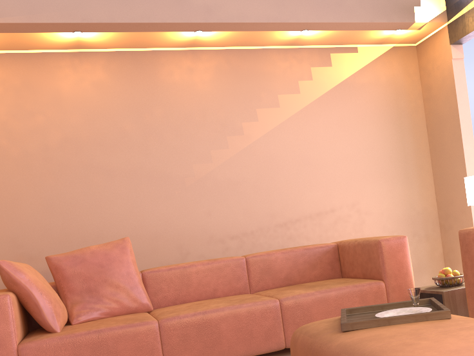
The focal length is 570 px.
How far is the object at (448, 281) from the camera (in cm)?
396.5
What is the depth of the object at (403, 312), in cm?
243.3
